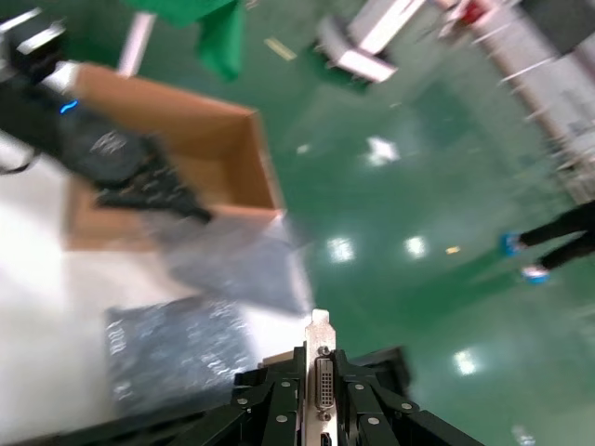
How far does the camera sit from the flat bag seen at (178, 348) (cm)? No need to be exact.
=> Depth: 56 centimetres.
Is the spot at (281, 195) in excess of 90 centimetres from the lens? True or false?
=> True.
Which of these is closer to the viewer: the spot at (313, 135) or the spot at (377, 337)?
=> It's the spot at (377, 337).
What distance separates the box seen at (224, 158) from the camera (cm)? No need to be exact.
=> That's 81 centimetres.
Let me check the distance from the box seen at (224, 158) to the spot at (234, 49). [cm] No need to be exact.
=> It comes to 82 centimetres.
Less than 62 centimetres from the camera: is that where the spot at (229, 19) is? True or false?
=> False.
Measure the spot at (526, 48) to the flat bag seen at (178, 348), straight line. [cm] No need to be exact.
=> It comes to 776 centimetres.
